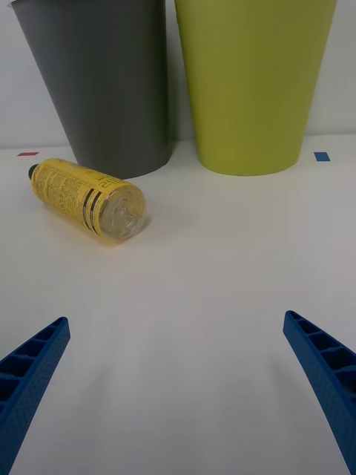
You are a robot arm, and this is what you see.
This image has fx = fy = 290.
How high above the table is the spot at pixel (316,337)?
0.072 metres.

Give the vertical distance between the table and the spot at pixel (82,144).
0.058 metres.

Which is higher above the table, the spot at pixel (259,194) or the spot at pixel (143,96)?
The spot at pixel (143,96).

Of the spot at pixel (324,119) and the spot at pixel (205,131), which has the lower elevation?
The spot at pixel (324,119).

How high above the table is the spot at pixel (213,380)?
0.000 metres.

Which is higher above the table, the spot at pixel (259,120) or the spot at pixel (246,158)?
The spot at pixel (259,120).

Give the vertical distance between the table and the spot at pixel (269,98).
0.103 metres.

